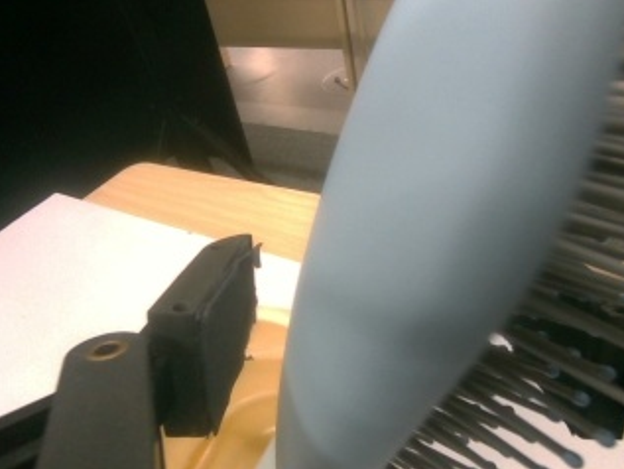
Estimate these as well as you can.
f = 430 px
Give me the range from the camera to the spot at pixel (288, 85). [cm] Approx. 227 centimeters.
The spot at pixel (245, 123) vs the spot at pixel (136, 231): is the first one farther from the camera? Yes.
camera to the spot at pixel (0, 237) distance pls
[cm] Approx. 42 centimeters.
Quick sanity check: the spot at pixel (63, 73) more than 90 centimeters out from the camera? Yes.
How far back from the lens is the spot at pixel (235, 146) (cm)? Approx. 145 centimeters.
How far into the scene is the spot at pixel (67, 109), counting from the camera (cm)? Approx. 119 centimeters.
Q: distance between the spot at pixel (288, 85) and the spot at pixel (0, 237) (cm)? Approx. 202 centimeters.
distance from the spot at pixel (235, 146) to the spot at pixel (67, 109) (cm)? Approx. 48 centimeters.
